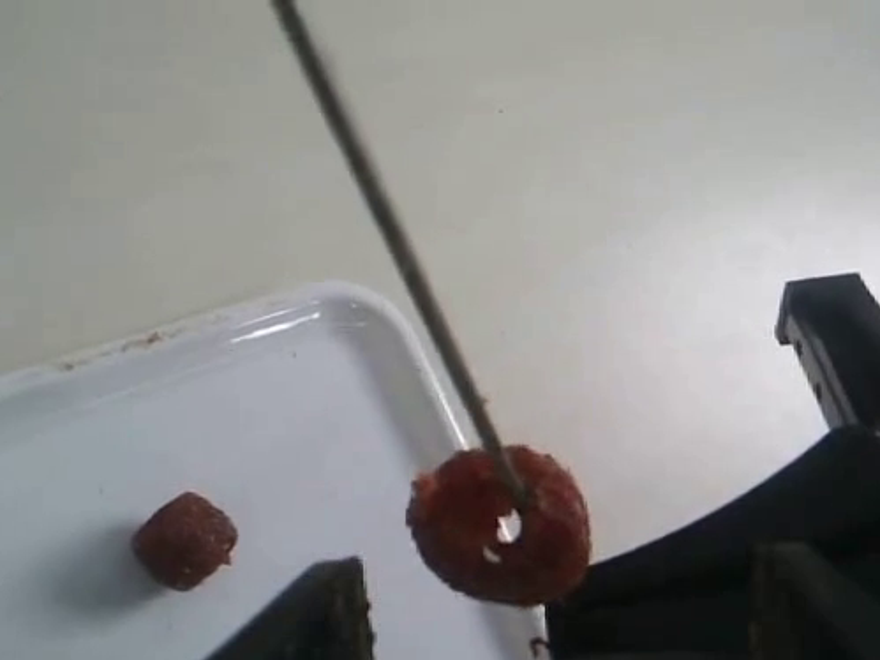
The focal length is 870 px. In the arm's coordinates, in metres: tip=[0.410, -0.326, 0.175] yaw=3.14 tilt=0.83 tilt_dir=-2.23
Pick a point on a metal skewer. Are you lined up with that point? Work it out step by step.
Metal skewer: at (332, 106)
Going straight down, the gripper lands at: (208, 621)
Error right in the image ~ 0.030 m
Error up in the image ~ 0.198 m
Image right, in the arm's axes = (cos(yaw), sin(yaw)) = (cos(3.14), sin(3.14)) = (-1.000, 0.002)
Image up, in the arm's axes = (-sin(yaw), cos(yaw)) = (-0.002, -1.000)
Move = error right * image right + error up * image up = 0.030 * (-1.000, 0.002) + 0.198 * (-0.002, -1.000) = (-0.030, -0.198) m
Goal = tip + move = (0.410, -0.326) + (-0.030, -0.198) = (0.380, -0.524) m
Distance to move = sqrt((-0.030)**2 + (-0.198)**2) = 0.200 m
Lined up (within 0.02 m)? 0.200 >= 0.02, so no
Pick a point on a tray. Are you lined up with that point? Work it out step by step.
Tray: at (297, 410)
Going straight down, the gripper lands at: (208, 621)
Error right in the image ~ 0.024 m
Error up in the image ~ 0.071 m
Image right, in the arm's axes = (cos(yaw), sin(yaw)) = (cos(3.14), sin(3.14)) = (-1.000, 0.002)
Image up, in the arm's axes = (-sin(yaw), cos(yaw)) = (-0.002, -1.000)
Move = error right * image right + error up * image up = 0.024 * (-1.000, 0.002) + 0.071 * (-0.002, -1.000) = (-0.024, -0.071) m
Goal = tip + move = (0.410, -0.326) + (-0.024, -0.071) = (0.386, -0.397) m
Distance to move = sqrt((-0.024)**2 + (-0.071)**2) = 0.075 m
Lined up (within 0.02 m)? 0.075 >= 0.02, so no
